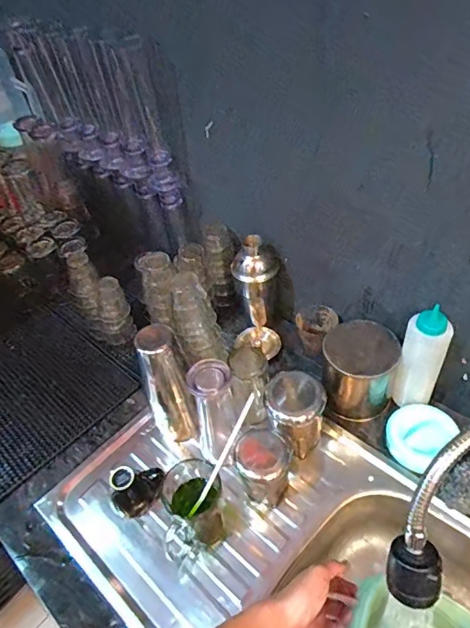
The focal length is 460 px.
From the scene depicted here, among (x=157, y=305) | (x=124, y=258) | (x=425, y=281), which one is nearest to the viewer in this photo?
(x=425, y=281)

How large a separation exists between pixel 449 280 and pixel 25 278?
86.4cm

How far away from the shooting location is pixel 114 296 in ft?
2.66

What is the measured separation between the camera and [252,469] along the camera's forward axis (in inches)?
24.23

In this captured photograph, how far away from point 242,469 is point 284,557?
0.421 ft

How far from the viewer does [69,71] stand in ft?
2.85

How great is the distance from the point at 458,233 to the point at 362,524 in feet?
1.47

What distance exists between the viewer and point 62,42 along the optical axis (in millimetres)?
831

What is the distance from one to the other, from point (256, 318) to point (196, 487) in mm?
371

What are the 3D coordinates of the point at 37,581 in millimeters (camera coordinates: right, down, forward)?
(-269, 362, 618)

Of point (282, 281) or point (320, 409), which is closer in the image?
point (320, 409)

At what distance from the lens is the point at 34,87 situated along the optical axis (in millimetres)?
995

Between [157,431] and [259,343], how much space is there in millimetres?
248

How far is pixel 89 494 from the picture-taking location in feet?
2.25

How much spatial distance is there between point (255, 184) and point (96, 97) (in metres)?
0.36

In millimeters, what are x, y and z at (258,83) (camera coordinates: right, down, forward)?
(37, -364, 721)

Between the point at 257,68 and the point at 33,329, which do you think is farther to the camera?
the point at 33,329

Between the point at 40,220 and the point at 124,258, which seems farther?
the point at 124,258

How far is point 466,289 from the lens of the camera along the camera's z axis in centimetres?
60.5

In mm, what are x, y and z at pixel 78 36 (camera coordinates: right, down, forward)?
(-276, -490, 805)

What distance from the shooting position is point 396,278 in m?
0.68

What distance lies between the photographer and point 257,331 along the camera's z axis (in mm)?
894

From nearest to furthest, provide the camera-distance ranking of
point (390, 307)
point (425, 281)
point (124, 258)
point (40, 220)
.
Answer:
1. point (425, 281)
2. point (390, 307)
3. point (40, 220)
4. point (124, 258)
